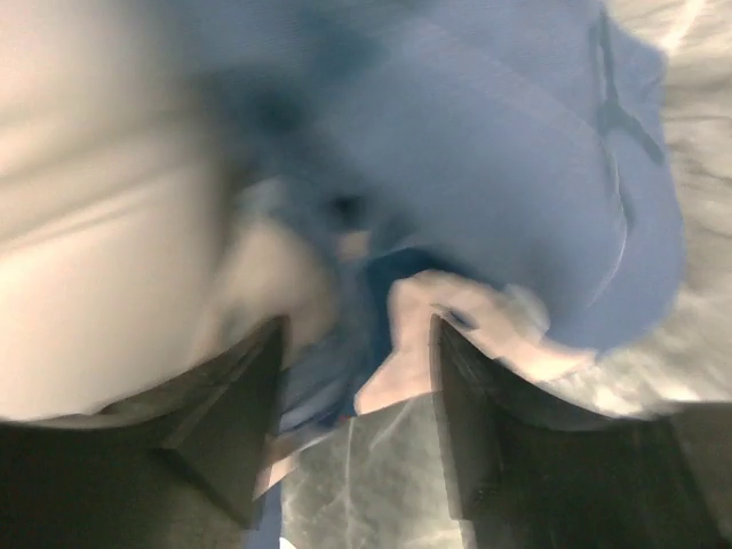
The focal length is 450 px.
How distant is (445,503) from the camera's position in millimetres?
256

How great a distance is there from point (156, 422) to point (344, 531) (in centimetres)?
28.6

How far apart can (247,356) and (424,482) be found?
196 millimetres

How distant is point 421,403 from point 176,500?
0.665 feet

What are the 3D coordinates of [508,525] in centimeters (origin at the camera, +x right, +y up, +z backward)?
(2.1, -4.1, -7.2)

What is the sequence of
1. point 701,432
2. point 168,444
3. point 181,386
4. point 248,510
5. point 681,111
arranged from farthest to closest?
point 681,111, point 248,510, point 181,386, point 168,444, point 701,432

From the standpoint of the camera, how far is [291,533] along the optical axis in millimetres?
340

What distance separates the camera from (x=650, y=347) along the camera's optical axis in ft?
0.620

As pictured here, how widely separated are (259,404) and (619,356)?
0.159 metres

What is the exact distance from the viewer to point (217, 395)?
88 millimetres

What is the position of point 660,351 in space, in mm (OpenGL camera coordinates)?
(120, -33, -187)

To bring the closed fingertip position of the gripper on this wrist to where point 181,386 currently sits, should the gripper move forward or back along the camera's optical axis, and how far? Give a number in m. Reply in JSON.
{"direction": "back", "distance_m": 0.061}

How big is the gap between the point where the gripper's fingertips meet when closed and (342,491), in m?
0.203

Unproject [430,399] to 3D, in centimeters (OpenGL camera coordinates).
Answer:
(3.2, -7.3, -25.7)

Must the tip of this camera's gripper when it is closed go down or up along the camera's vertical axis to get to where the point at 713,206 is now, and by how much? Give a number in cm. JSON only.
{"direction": "up", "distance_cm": 4.4}

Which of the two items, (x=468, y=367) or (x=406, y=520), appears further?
(x=406, y=520)

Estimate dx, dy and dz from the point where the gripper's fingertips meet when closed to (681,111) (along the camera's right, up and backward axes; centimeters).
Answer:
(12.7, 8.2, -2.7)

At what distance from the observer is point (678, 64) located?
0.576 ft

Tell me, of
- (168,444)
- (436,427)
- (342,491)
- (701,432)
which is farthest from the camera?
(342,491)

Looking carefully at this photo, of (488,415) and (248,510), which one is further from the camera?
(248,510)

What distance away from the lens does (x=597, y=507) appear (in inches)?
1.88

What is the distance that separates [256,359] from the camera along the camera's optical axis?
0.374 ft

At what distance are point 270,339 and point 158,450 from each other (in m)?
0.064

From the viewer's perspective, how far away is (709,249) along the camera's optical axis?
17.4cm

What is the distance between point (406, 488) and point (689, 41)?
10.36 inches

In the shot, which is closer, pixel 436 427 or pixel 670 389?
pixel 670 389

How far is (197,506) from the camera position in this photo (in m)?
0.079
